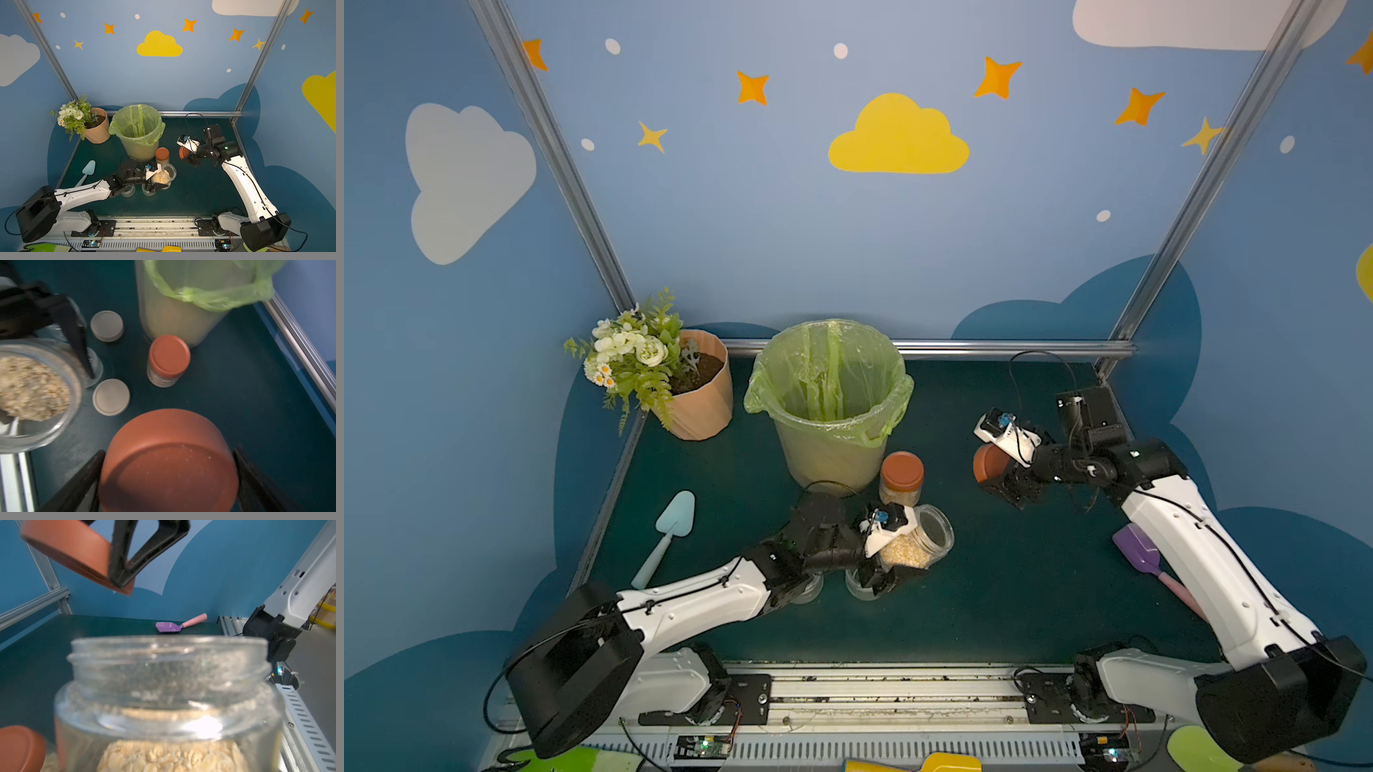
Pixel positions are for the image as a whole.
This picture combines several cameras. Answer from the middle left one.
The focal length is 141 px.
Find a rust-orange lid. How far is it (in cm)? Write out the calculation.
Location: (169, 469)
Edges: (105, 460), (234, 460)
Span in the image = 234 - 105 = 129 px
True span ≈ 6.9 cm
Distance = focal length × true span / span in the image = 141 × 6.9 / 129 = 7.5 cm
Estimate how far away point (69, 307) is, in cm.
14.5
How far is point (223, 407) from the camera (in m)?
0.38
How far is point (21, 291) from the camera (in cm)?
13.4
